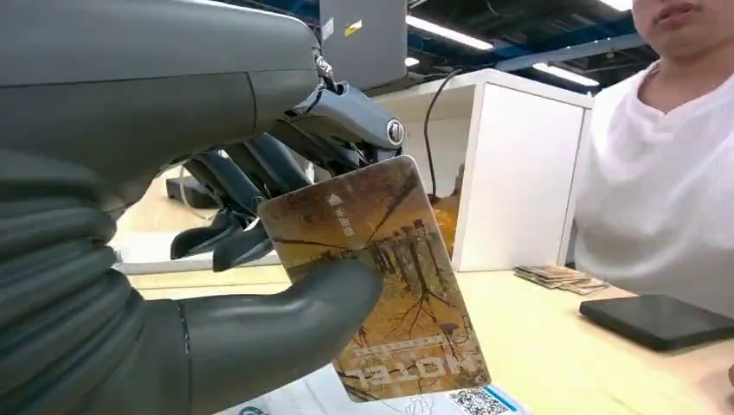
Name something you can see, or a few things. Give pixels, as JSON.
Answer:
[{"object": "card", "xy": [380, 277]}]

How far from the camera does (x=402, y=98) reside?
1.982 ft

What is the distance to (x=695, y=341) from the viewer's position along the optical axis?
12.79 inches

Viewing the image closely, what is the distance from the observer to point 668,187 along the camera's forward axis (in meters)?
0.531

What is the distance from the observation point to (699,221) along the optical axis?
495 mm

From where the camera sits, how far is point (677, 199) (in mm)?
518
